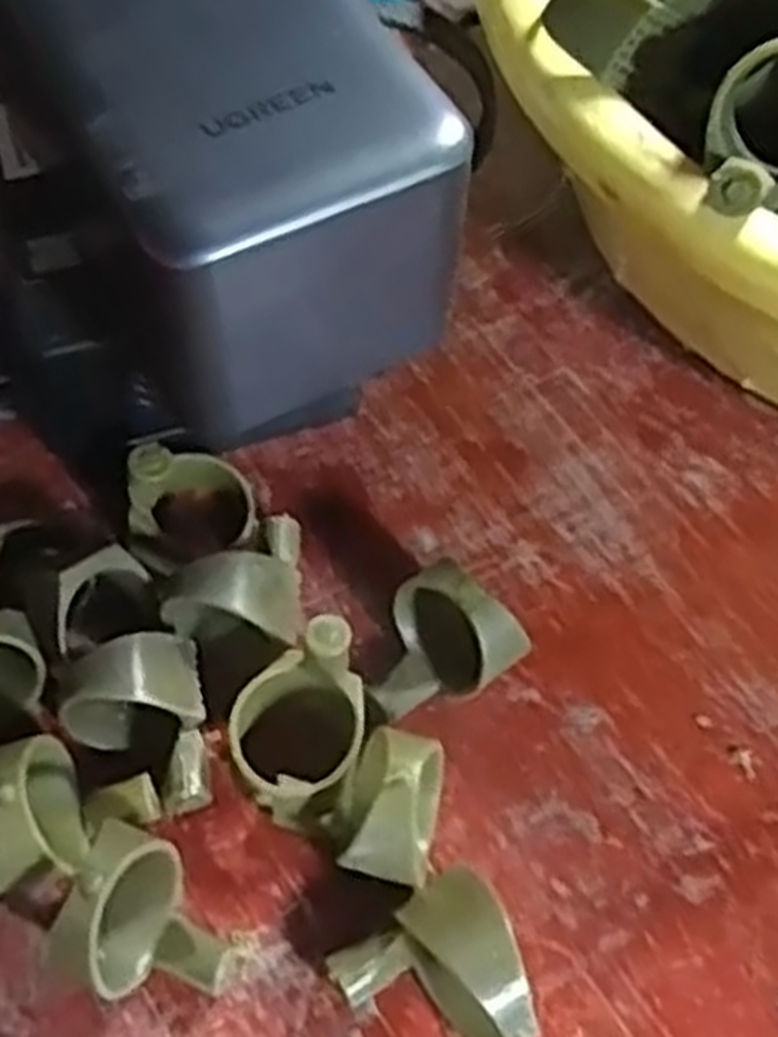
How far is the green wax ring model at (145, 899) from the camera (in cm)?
18.0
